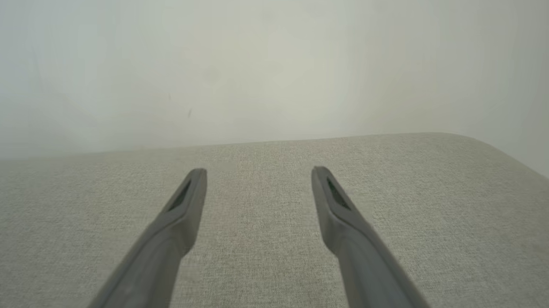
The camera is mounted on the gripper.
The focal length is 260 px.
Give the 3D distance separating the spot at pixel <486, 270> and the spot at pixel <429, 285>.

Looks like 4.8 cm.

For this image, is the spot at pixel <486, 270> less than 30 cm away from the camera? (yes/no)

Yes.

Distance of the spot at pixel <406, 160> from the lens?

I'd say 32.6 cm.

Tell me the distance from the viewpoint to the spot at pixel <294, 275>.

18.1 cm or so.

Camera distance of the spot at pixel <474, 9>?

Estimated at 47.1 cm.

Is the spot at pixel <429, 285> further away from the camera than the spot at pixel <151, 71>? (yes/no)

No.

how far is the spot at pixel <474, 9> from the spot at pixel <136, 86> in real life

Approximately 63.5 cm.

